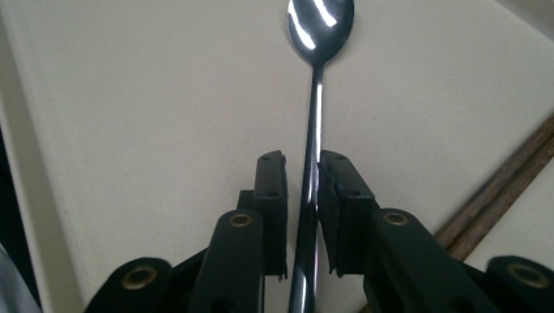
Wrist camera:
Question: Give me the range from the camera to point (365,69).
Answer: 150 millimetres

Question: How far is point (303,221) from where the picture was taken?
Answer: 98 millimetres

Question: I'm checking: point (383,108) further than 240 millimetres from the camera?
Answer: no

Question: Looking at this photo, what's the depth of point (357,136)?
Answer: 135 millimetres

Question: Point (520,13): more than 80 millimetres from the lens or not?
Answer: yes

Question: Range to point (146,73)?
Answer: 157 millimetres

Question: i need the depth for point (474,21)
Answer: 158 millimetres

